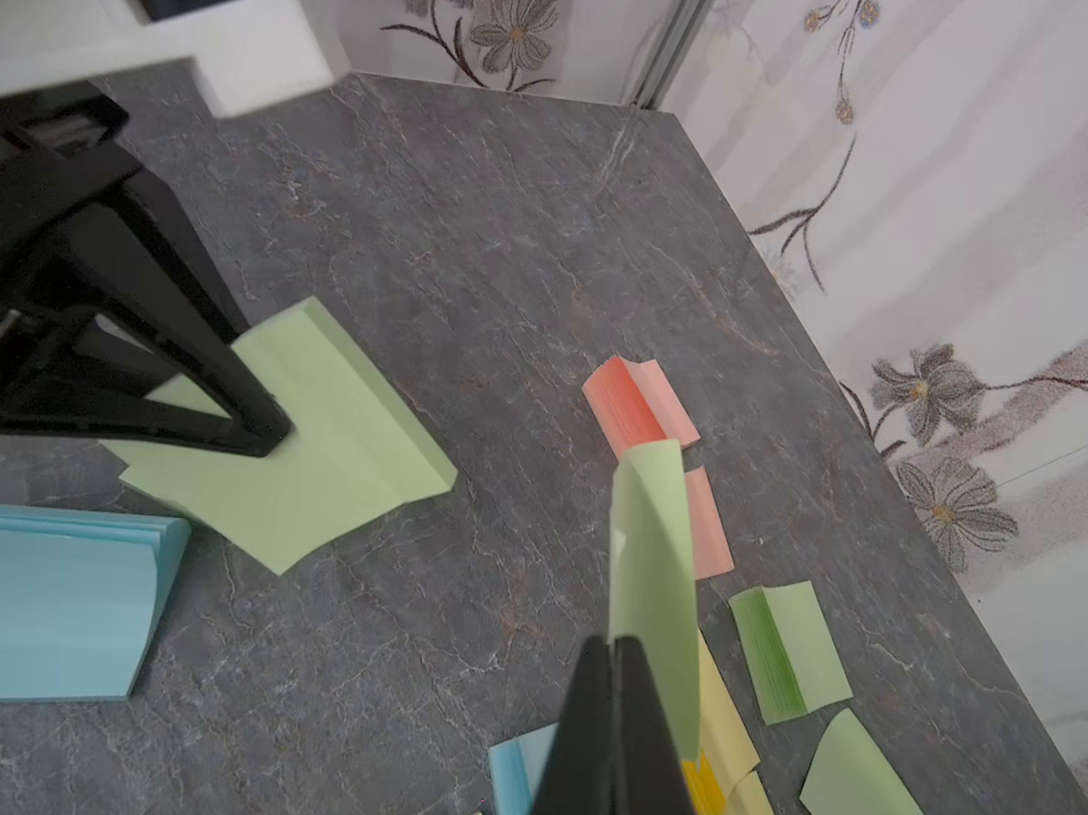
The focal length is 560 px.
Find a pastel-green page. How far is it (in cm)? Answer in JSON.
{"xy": [356, 460], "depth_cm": 18.8}
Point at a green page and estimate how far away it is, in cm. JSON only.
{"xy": [860, 806], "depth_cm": 38.4}
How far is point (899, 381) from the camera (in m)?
0.555
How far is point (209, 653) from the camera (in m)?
0.289
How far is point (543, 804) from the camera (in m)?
0.063
